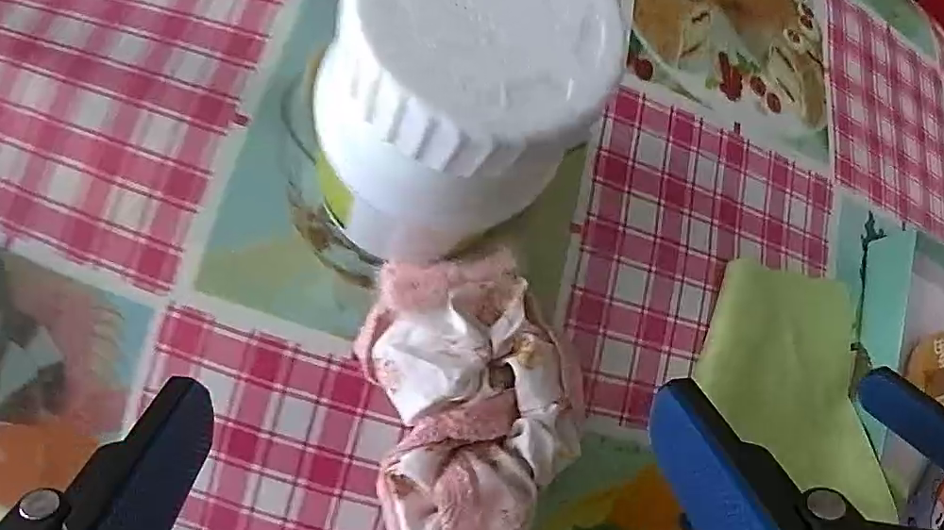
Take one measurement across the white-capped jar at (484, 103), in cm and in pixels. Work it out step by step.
Actual size ~ 4.3 cm
Opposite edges: (336, 23), (569, 149)
Apparent size = sqrt((569 - 336)**2 + (149 - 23)**2) = 265 px
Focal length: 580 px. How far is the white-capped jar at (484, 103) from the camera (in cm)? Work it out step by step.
Depth = focal length * actual size / apparent size = 580 * 4.3 / 265 = 9.4 cm
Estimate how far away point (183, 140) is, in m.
0.175
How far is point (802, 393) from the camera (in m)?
0.191
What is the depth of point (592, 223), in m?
0.195
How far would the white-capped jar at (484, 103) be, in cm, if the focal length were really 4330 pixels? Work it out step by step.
Depth = focal length * actual size / apparent size = 4330 * 4.3 / 265 = 70.3 cm
